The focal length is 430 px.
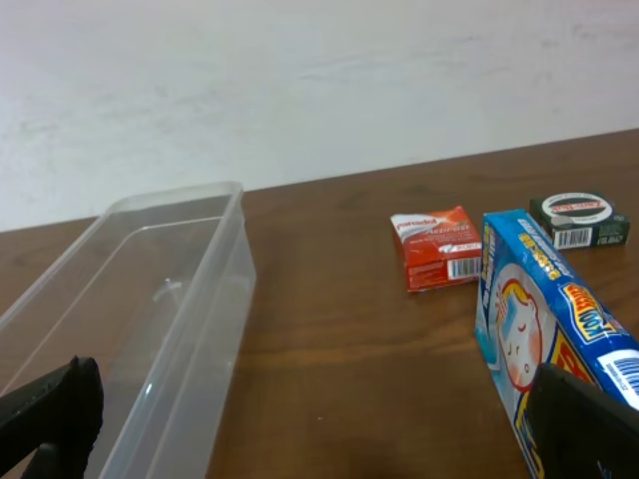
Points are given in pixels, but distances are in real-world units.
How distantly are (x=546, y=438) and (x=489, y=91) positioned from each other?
1.726 ft

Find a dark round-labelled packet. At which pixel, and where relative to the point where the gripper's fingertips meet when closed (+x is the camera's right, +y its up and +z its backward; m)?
[575,218], offset (0.226, 0.053, -0.284)

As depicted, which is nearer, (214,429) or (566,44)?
(214,429)

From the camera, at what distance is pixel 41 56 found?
526mm

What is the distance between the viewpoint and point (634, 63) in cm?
51.4

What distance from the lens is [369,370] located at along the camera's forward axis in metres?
0.310

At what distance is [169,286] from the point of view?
441 millimetres

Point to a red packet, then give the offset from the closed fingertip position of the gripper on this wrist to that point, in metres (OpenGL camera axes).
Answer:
[437,249], offset (0.100, 0.026, -0.267)

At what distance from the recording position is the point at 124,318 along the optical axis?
381 millimetres

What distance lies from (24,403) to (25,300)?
0.845 ft

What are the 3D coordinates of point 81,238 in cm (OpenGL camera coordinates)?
(-19.5, 0.1, -35.0)

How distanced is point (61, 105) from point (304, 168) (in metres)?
0.328

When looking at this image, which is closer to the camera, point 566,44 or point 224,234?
point 224,234

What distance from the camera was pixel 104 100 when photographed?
21.75 inches

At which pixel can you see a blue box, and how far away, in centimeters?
(571,353), 18.0 centimeters

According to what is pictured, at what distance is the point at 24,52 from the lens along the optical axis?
1.719ft

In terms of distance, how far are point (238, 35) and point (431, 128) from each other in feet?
0.874

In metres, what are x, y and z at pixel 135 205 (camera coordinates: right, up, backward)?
(-0.167, 0.031, -0.389)

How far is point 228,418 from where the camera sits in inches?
11.66

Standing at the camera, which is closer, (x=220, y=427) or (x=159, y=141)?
(x=220, y=427)
